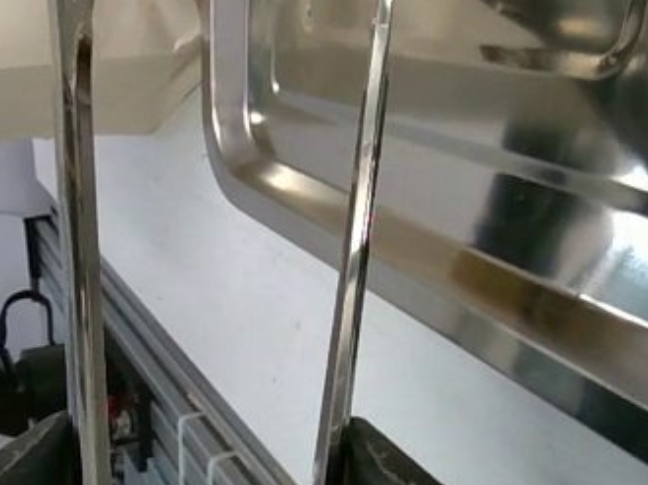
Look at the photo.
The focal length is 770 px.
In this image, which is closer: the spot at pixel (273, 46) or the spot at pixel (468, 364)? The spot at pixel (468, 364)
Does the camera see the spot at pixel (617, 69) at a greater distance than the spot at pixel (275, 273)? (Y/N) N
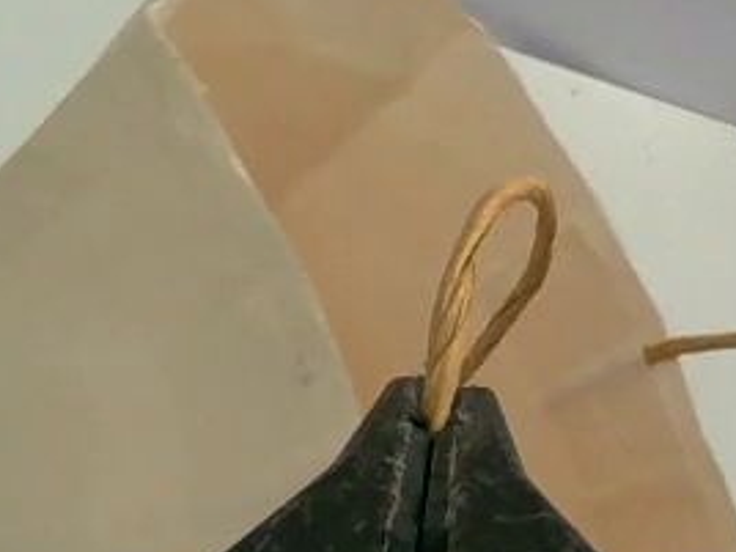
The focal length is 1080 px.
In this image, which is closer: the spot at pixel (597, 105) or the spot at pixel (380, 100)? The spot at pixel (380, 100)
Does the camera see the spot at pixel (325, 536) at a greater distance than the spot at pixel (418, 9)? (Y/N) N
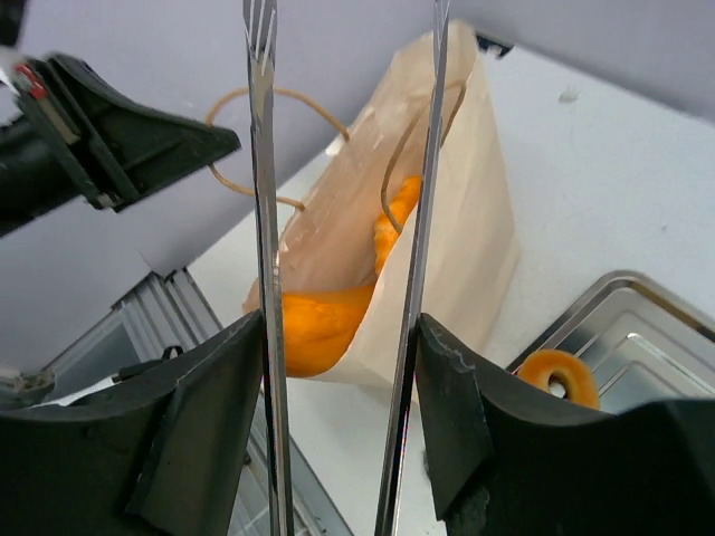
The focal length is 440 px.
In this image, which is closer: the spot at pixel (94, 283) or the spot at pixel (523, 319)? The spot at pixel (523, 319)
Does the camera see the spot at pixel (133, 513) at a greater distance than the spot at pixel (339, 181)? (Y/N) N
